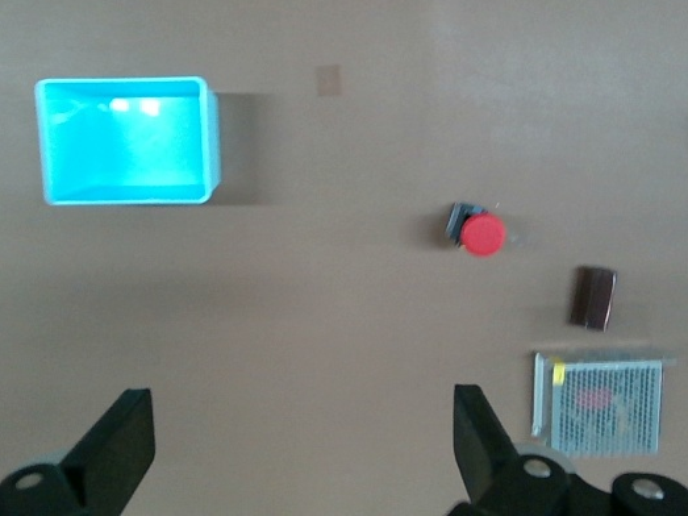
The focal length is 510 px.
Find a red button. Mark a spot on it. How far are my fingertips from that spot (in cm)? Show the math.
Where the fingertips would meet: at (306, 398), depth ≈ 16.4 cm
Red button: at (484, 232), depth ≈ 45.3 cm
Forward = object depth - fingertip depth = 45.3 - 16.4 = 28.9 cm
Right of the fingertips ≈ 14.1 cm
Down from the fingertips ≈ -3.9 cm
Total distance = √(forward² + right² + down²) = √(28.9² + 14.1² + (-3.9)²) = 32.4 cm
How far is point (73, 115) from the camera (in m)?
0.477
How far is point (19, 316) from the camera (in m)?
0.535
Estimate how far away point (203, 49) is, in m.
0.497
